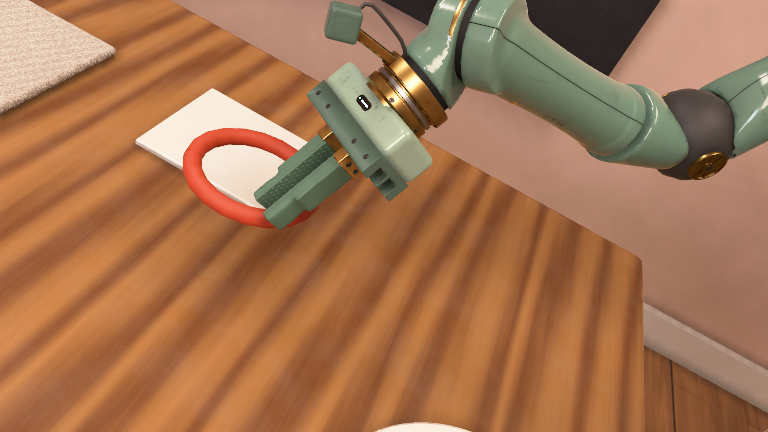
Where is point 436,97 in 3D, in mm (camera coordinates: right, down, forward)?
(40, -91, 534)

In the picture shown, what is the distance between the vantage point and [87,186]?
2.212 feet

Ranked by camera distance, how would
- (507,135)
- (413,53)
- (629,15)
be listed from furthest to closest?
(507,135) > (629,15) > (413,53)

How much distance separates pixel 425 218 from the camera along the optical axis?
0.856m

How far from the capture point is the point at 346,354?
0.647m

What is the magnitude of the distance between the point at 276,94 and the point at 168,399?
0.496 meters

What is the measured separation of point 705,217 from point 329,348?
162.1 cm

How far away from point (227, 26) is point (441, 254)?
151.6 centimetres

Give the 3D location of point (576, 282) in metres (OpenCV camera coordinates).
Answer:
(0.245, 0.085, 0.883)

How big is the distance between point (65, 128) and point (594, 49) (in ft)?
4.426

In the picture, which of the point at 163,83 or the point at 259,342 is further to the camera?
the point at 163,83

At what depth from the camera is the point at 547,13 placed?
1707 millimetres

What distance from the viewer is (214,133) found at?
61.9 cm

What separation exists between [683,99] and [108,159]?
58.0 centimetres

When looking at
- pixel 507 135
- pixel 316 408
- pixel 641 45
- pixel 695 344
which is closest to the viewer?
pixel 316 408

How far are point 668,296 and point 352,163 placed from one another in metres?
1.827

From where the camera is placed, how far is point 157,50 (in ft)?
2.942

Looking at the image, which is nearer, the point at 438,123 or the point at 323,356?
the point at 438,123

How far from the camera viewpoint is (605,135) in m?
0.631

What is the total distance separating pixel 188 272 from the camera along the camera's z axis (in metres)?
0.645

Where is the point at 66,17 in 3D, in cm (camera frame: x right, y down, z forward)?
(-39.8, -24.9, 87.1)

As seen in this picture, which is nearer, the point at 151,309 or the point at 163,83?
the point at 151,309

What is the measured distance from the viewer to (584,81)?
1.935 ft
